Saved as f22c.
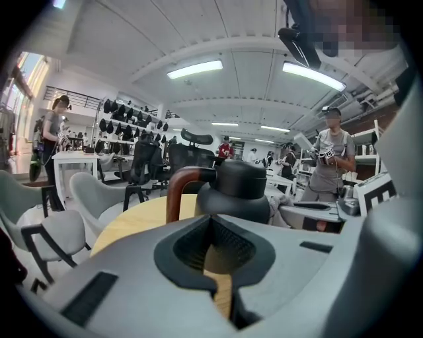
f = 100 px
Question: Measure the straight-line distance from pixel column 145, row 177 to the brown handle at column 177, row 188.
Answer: 5.6 feet

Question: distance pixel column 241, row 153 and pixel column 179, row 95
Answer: 12.7 feet

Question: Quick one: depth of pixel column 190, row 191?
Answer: 3.2 feet

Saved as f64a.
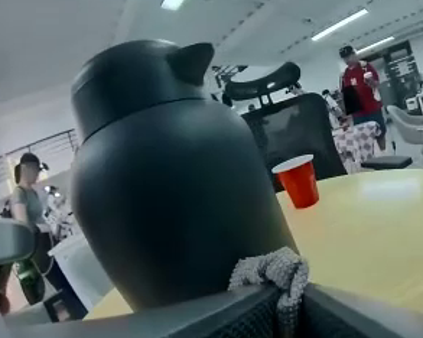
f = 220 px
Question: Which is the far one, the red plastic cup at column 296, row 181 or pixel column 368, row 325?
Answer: The red plastic cup at column 296, row 181

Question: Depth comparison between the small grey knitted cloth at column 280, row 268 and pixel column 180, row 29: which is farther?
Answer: Pixel column 180, row 29

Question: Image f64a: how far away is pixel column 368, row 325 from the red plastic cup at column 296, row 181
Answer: 1.0 feet

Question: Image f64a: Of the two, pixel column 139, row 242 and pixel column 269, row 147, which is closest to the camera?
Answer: Pixel column 139, row 242

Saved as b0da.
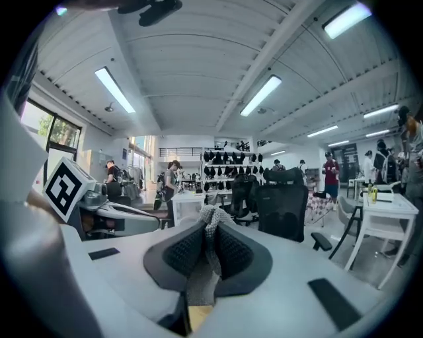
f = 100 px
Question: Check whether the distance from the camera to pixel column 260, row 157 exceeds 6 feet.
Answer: Yes

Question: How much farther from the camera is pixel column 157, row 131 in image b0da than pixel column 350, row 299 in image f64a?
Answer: 9.4 feet

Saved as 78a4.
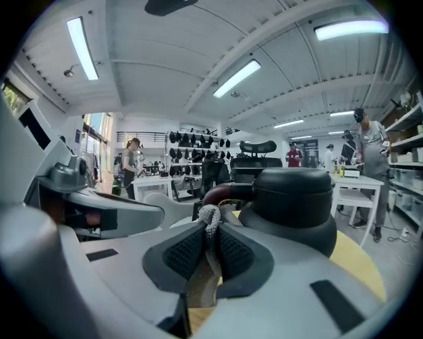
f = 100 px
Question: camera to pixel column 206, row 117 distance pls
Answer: 11.4 feet

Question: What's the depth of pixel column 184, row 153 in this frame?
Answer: 8.4 feet

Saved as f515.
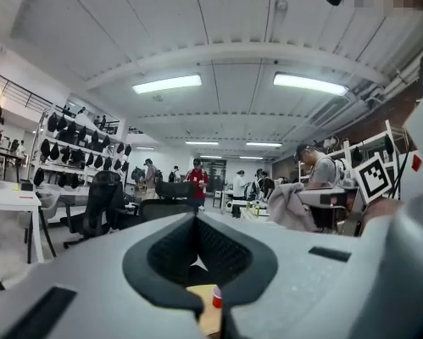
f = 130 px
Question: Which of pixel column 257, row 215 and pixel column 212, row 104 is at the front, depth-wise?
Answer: Pixel column 257, row 215

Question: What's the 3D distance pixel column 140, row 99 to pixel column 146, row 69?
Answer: 4.3 feet

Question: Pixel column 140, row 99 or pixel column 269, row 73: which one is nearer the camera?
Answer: Pixel column 269, row 73

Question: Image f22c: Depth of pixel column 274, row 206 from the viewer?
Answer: 0.5 feet

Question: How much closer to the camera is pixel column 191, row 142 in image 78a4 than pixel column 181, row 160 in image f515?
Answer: 6.6 feet

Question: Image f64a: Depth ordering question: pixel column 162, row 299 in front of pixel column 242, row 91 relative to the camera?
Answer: Yes

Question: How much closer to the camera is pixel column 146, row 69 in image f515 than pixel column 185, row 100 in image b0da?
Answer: 2.0 feet

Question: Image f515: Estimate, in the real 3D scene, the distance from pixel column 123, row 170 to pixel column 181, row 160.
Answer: 7.6 feet

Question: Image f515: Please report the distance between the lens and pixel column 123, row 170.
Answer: 8.8 feet

